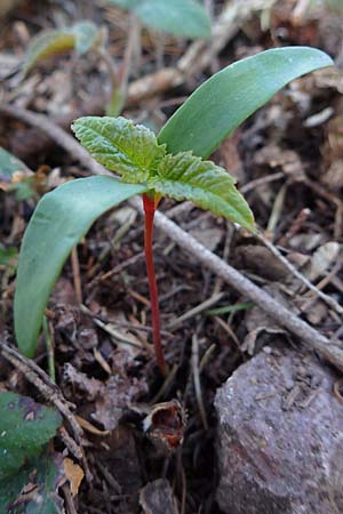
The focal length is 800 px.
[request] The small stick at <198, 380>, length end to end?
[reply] I'd guess 2.5 cm.
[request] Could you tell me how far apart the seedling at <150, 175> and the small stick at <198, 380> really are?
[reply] About 6.0 cm apart.
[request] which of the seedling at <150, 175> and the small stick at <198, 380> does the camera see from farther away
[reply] The small stick lies farther out.
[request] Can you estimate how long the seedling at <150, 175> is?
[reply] Best guess, 8.2 cm.
